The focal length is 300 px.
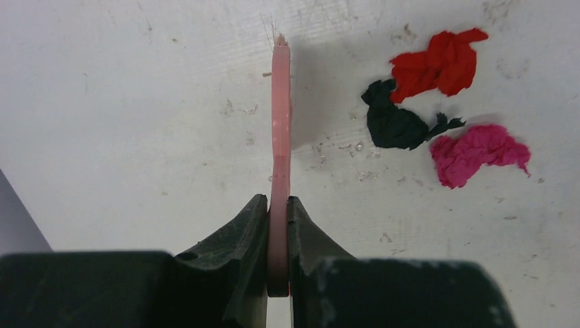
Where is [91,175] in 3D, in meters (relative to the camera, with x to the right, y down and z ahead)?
(-0.249, 0.010, 0.370)

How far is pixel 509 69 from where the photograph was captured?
24.4 centimetres

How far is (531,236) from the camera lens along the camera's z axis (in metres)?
0.296

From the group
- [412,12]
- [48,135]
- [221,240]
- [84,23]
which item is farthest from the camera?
[48,135]

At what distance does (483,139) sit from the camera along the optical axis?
26.0 centimetres

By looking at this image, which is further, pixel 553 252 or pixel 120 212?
pixel 120 212

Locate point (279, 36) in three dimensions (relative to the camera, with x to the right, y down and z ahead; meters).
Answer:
(-0.008, -0.117, 0.264)

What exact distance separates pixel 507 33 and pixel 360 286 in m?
0.290

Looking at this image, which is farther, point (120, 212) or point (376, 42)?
point (120, 212)

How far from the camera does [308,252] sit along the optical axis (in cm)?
7.7

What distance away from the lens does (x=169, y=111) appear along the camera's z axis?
31.6 cm

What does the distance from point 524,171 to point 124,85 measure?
40.8 centimetres

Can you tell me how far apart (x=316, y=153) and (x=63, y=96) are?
0.959 ft

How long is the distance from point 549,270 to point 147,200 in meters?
0.460

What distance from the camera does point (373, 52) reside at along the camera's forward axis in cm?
25.9

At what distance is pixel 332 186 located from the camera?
1.036ft

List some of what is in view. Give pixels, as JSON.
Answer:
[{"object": "brush", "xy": [280, 130]}]

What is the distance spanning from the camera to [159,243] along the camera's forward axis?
0.395 meters
